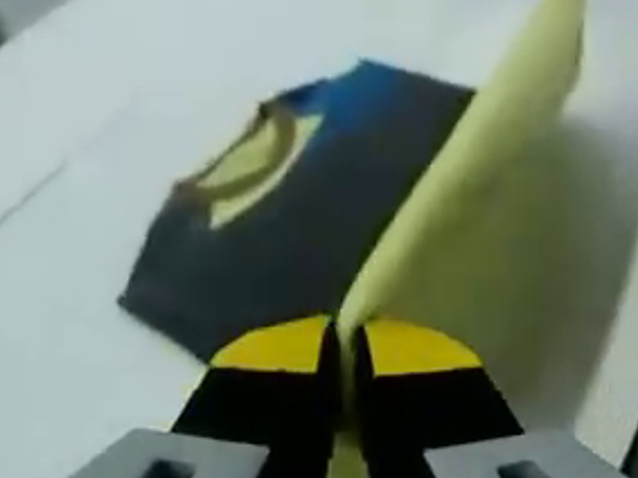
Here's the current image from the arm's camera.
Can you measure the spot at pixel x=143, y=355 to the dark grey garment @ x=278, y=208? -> About 15.7 cm.
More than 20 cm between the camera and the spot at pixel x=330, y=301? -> Yes.
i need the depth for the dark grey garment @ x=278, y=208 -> I'd estimate 38.1 cm.
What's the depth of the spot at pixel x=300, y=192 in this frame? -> I'd say 38.6 cm.
